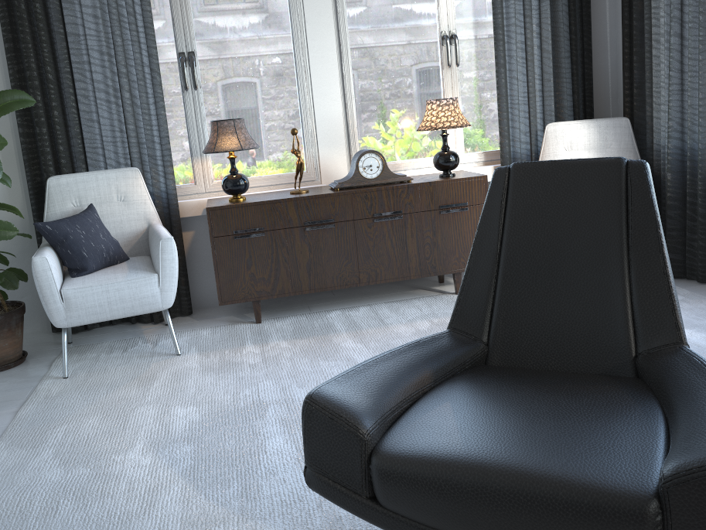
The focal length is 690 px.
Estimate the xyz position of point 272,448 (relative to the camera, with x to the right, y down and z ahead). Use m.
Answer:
(-0.24, 0.56, 2.10)

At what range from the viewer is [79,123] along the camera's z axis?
3386 mm

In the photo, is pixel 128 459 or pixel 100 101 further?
pixel 100 101

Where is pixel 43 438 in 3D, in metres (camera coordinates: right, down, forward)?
(-1.05, 0.59, 2.34)

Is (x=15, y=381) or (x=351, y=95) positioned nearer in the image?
(x=15, y=381)

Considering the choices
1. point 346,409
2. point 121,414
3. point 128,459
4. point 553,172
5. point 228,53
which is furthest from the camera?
point 228,53

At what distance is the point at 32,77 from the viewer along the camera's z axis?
3262mm

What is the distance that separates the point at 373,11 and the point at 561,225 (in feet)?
7.90

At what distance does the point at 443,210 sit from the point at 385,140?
639mm

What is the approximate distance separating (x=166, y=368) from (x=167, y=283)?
37 centimetres

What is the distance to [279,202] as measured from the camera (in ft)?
10.7

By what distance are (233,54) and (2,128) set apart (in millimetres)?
1224

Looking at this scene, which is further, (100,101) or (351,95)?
(351,95)

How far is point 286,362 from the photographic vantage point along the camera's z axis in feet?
9.25

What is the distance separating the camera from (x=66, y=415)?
99.0 inches

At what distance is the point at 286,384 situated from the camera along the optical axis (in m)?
2.59

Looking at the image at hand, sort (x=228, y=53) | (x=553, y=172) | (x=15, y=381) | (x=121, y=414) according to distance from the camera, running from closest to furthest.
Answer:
(x=553, y=172), (x=121, y=414), (x=15, y=381), (x=228, y=53)

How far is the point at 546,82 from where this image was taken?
377 cm

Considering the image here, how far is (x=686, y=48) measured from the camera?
3.23m

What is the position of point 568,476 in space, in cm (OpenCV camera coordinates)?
(36, 35, 115)

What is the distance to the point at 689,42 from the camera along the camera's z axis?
318 centimetres

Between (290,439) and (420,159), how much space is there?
2.13 metres

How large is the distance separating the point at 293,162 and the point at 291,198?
1.76 feet
